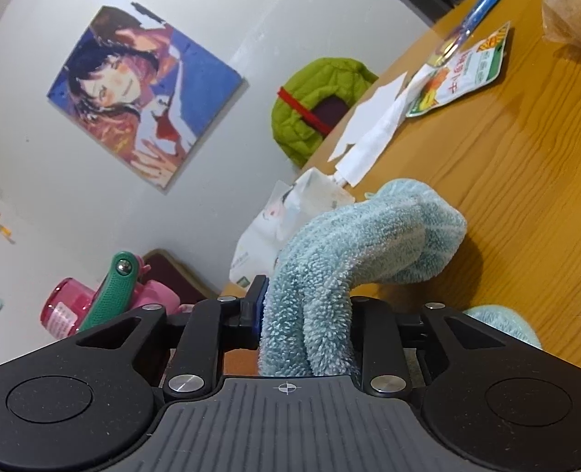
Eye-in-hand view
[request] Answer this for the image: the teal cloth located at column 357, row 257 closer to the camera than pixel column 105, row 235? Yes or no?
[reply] Yes
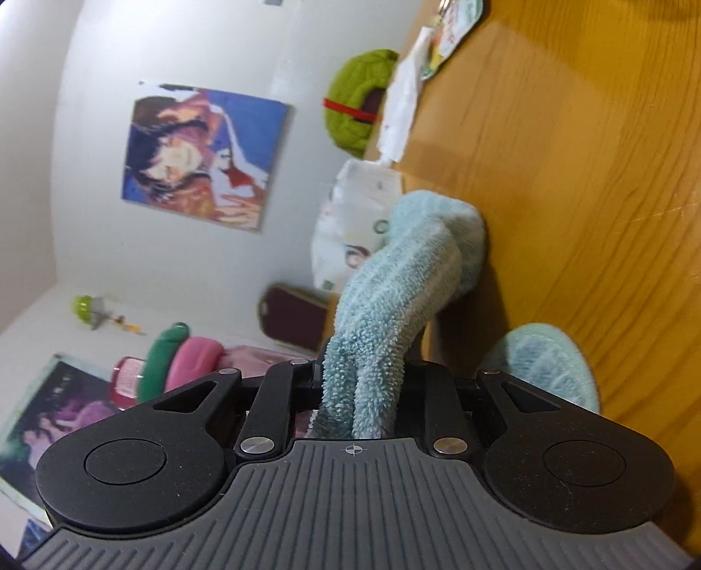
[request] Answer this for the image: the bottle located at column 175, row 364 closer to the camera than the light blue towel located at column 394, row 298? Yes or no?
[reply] No
